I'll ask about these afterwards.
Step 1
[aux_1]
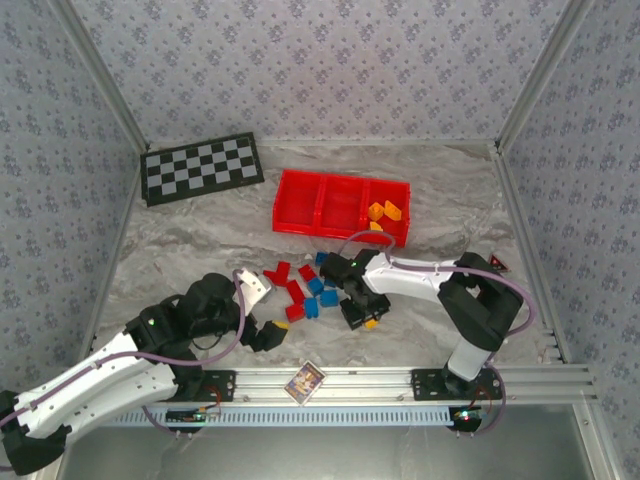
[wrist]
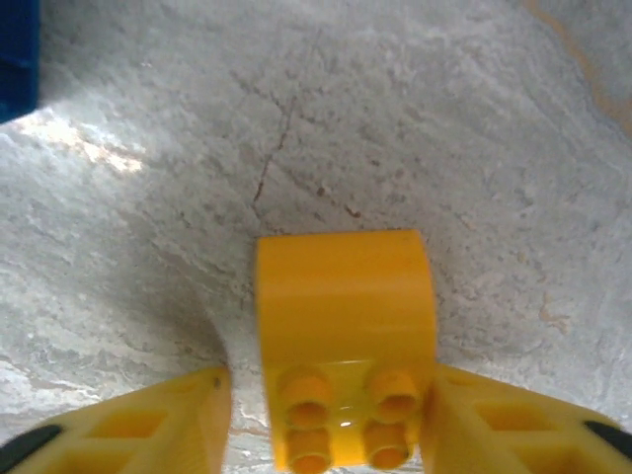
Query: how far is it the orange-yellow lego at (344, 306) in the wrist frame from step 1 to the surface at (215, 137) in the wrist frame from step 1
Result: 3.7 cm
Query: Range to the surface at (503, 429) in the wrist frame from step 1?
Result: 7.2 cm
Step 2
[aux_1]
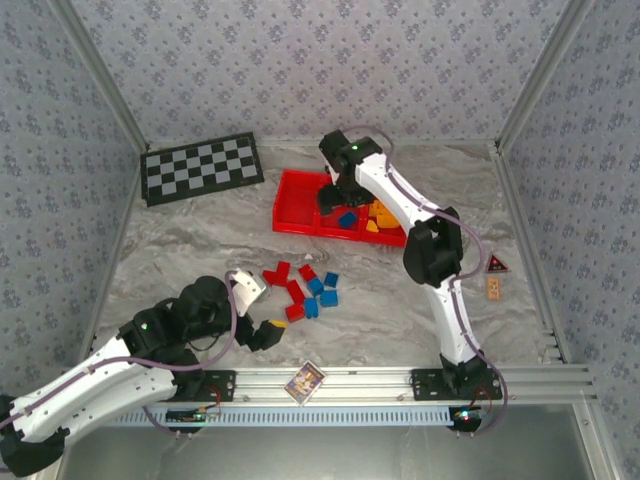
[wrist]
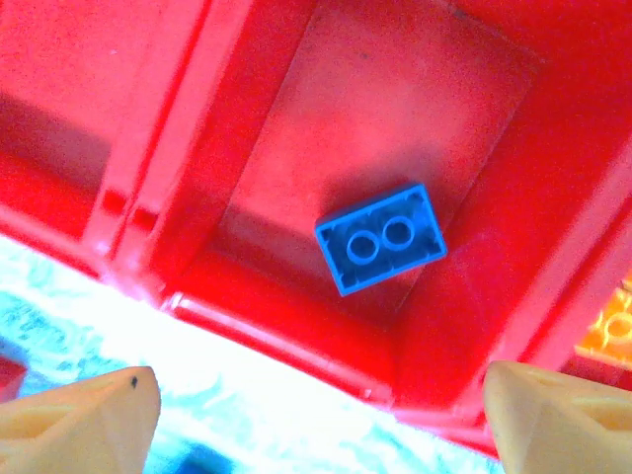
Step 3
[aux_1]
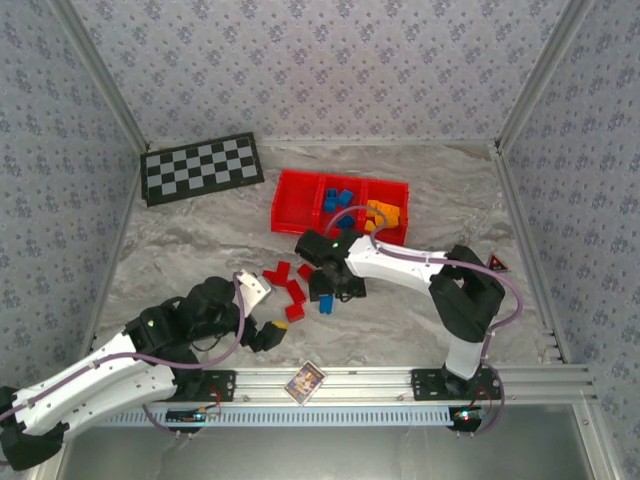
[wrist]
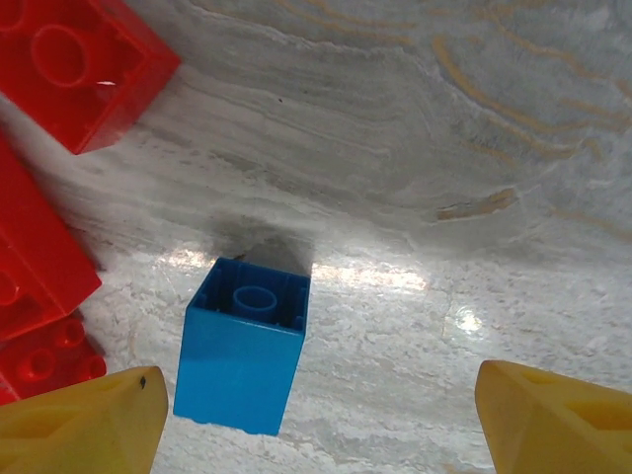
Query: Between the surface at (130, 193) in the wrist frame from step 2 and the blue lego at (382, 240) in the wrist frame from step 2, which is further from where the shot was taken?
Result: the blue lego at (382, 240) in the wrist frame from step 2
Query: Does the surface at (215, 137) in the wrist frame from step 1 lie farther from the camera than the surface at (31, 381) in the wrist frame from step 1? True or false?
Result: false
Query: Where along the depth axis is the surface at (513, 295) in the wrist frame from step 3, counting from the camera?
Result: 12.9 cm
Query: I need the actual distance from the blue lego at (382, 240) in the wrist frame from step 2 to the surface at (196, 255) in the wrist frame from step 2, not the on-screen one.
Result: 8.1 cm
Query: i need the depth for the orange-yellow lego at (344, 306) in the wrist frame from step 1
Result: 6.8 cm
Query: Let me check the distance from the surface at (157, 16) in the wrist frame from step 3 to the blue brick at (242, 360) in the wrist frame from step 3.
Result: 9.5 cm
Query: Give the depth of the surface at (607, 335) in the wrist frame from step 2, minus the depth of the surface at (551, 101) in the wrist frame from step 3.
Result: 6.1 cm
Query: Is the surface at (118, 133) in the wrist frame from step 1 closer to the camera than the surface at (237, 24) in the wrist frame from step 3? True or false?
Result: true
